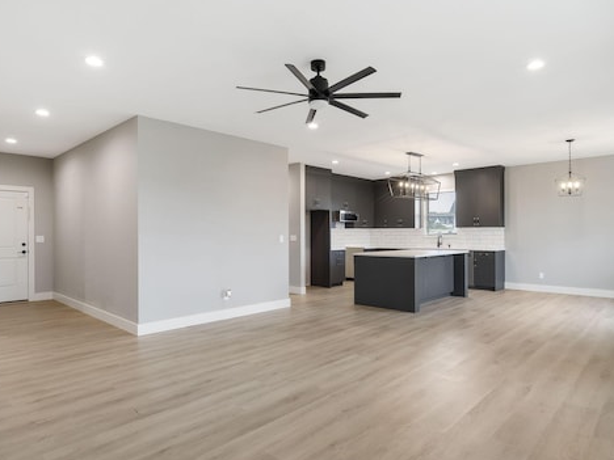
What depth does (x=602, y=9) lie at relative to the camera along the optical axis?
2.69 metres

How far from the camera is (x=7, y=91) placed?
4300mm

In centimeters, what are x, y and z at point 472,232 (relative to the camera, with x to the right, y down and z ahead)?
(390, 7, 936)

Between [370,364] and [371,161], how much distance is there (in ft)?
17.7

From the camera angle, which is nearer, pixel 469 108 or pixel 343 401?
pixel 343 401

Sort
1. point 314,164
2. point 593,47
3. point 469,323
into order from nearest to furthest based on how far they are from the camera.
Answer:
point 593,47 < point 469,323 < point 314,164

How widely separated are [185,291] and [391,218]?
6707mm

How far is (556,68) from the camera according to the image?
3.63 meters

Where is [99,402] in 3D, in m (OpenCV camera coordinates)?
(-1.54, 1.29, 2.99)

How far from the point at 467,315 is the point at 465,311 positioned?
31 centimetres

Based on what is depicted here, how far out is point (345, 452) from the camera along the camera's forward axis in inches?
88.3

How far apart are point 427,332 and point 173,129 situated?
166 inches

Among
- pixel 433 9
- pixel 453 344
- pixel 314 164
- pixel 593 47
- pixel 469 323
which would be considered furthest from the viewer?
pixel 314 164

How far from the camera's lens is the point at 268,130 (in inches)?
230

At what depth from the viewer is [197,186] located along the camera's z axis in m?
5.64

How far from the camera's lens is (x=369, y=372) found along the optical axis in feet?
11.7

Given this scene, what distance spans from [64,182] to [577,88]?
780cm

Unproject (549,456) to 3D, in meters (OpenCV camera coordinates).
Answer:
(1.35, 1.27, 2.18)

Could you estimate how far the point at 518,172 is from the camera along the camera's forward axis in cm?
870

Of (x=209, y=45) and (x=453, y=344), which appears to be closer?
(x=209, y=45)

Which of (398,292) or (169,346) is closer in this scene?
(169,346)

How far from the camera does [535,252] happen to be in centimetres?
844

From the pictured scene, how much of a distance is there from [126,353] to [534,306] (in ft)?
20.6
